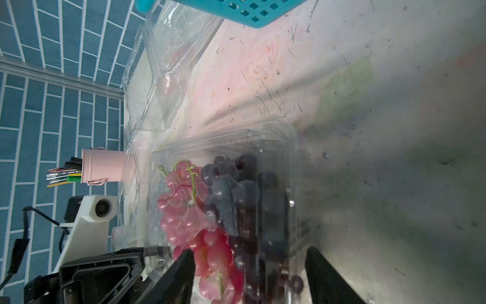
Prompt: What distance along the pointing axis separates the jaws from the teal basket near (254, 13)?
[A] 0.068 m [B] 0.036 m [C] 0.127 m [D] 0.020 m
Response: [C] 0.127 m

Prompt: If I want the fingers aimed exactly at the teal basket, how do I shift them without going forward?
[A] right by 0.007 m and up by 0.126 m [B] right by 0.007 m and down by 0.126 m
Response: [A] right by 0.007 m and up by 0.126 m

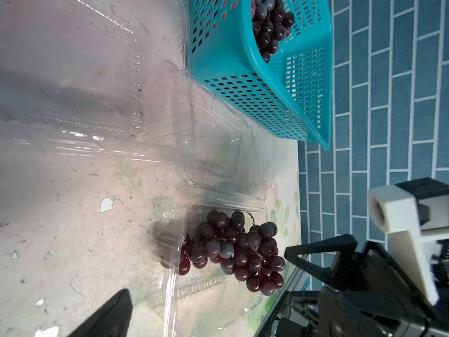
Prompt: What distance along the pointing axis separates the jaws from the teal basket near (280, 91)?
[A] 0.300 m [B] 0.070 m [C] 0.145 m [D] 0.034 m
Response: [C] 0.145 m

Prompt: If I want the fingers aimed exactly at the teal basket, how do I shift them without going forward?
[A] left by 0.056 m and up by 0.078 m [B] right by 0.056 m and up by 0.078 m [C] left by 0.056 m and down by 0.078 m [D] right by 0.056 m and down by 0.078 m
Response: [B] right by 0.056 m and up by 0.078 m

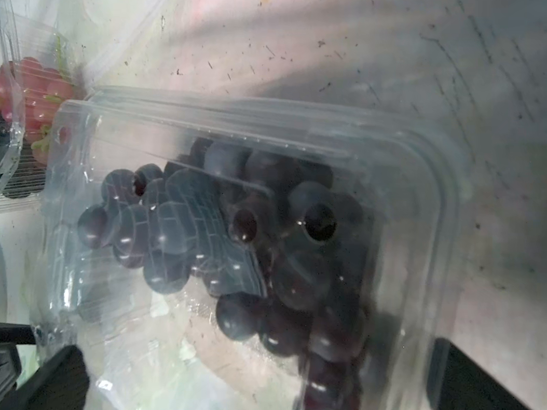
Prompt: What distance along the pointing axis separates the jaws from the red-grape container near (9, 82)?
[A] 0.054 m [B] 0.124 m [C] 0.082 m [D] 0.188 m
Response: [D] 0.188 m

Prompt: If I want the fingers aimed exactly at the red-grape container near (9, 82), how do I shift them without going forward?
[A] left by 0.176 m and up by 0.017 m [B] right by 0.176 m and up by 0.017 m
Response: [A] left by 0.176 m and up by 0.017 m

